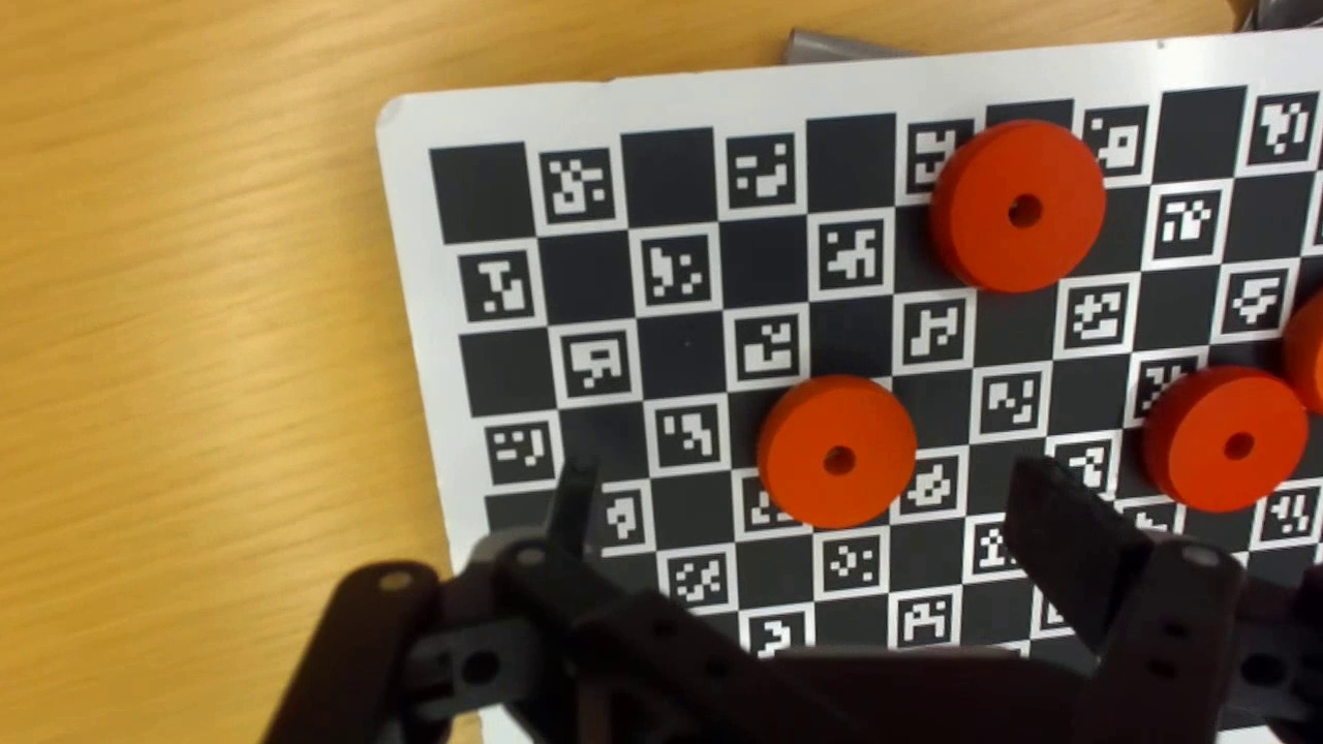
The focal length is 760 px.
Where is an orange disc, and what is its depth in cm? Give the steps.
Position in the image: (838, 442)
Opposite edges: (780, 507), (891, 395)
Size in pixels = sqrt((891 - 780)^2 + (507 - 395)^2) = 158 px
Real size: about 3.6 cm
Depth = focal length * real size / size in pixels = 760 * 3.6 / 158 = 17.3 cm
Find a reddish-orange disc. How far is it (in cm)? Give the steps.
Position in the image: (1228, 425)
Opposite edges: (1174, 382), (1272, 491)
Size in pixels = sqrt((1272 - 1174)^2 + (491 - 382)^2) = 147 px
Real size: about 3.7 cm
Depth = focal length * real size / size in pixels = 760 * 3.7 / 147 = 19.1 cm
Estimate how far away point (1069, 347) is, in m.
0.183
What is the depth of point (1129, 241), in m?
0.177
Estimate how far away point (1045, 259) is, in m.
0.165
